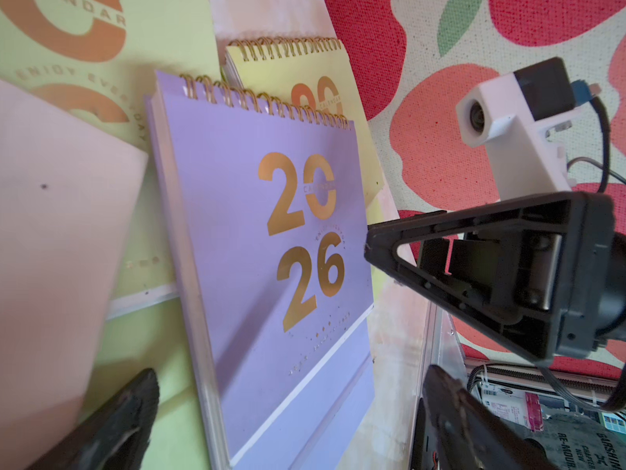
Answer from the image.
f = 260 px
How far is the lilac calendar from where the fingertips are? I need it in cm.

8

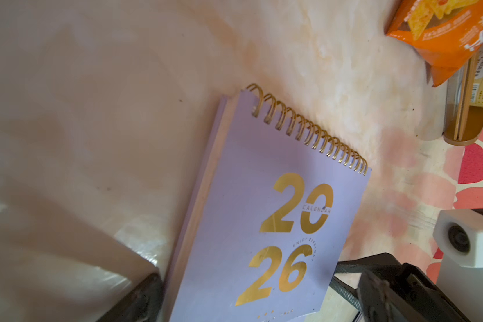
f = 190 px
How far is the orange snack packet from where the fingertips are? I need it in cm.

22

